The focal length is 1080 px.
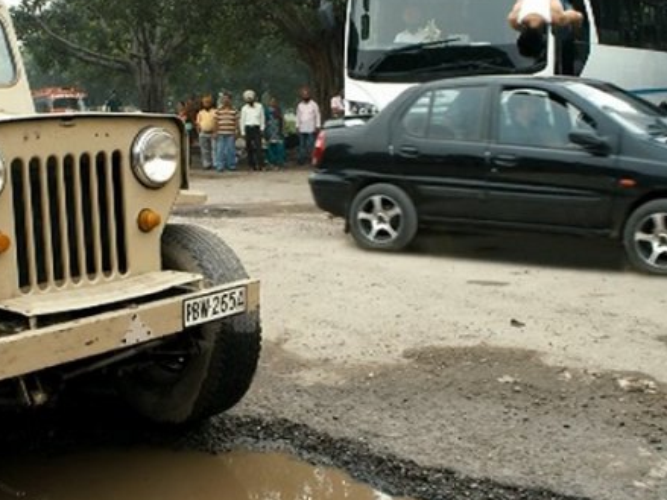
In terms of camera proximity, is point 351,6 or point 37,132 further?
point 351,6

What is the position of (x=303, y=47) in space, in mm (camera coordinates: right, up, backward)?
(-648, 4264, -22791)

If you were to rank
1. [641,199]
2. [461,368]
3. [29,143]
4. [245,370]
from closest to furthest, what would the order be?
[29,143] → [245,370] → [461,368] → [641,199]

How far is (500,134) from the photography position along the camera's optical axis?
8781 millimetres

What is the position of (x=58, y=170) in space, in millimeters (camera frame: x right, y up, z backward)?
(-965, 277, -3724)

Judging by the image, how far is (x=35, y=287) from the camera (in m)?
3.72

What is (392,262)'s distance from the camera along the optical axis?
29.5 ft

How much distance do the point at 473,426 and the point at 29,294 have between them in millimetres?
2010

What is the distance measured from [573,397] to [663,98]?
1155cm

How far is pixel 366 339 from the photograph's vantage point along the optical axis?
20.4 feet

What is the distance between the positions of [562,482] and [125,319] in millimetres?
1705

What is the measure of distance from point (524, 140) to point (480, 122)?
1.33 ft

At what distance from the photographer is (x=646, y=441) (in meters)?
4.50

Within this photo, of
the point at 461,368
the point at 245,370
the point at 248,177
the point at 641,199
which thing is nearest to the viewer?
the point at 245,370

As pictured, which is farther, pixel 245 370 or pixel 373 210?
pixel 373 210

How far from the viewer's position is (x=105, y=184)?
3913mm

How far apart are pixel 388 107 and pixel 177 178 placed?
5518 millimetres

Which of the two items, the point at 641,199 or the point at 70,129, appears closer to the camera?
the point at 70,129

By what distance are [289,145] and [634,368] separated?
20.9m

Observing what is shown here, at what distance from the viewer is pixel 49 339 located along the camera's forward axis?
340 centimetres

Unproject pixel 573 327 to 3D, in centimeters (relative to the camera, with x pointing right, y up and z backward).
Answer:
(141, -46, -656)

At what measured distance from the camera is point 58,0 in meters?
30.6

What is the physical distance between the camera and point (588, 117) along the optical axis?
848 cm
